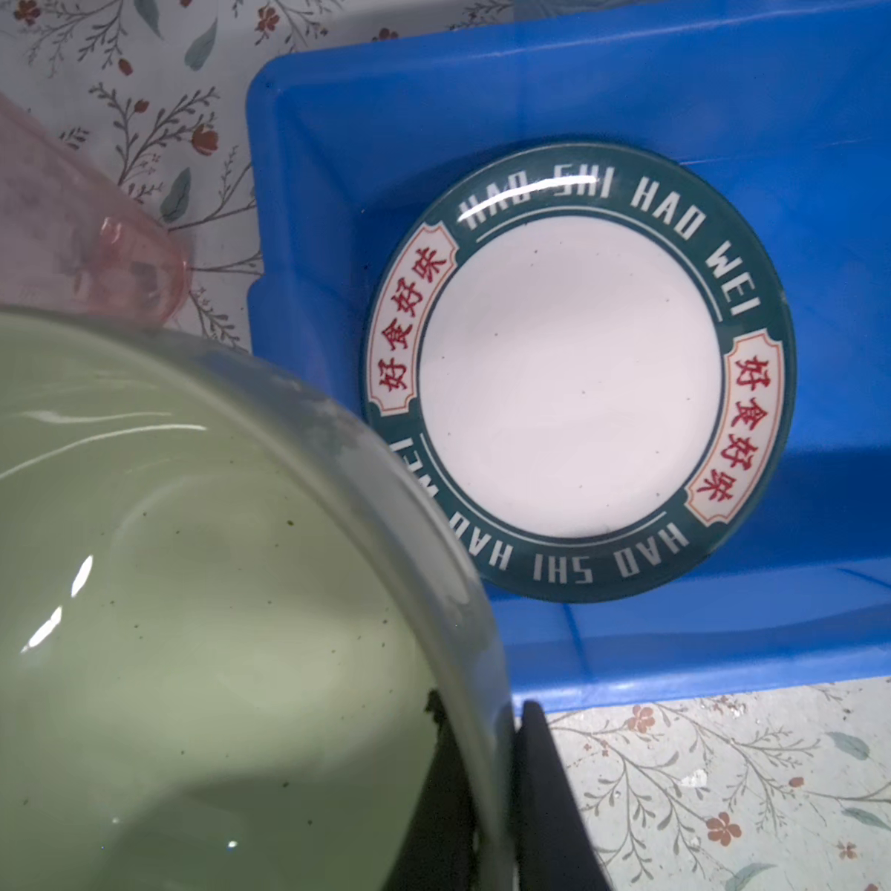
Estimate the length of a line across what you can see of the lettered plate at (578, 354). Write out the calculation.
Actual size ≈ 19.9 cm
Edges: (456, 185), (721, 543)
Size in the image = √((721 - 456)² + (543 - 185)²) = 445 px
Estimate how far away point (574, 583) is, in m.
0.237
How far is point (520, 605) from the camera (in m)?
0.248
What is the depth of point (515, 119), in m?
0.222
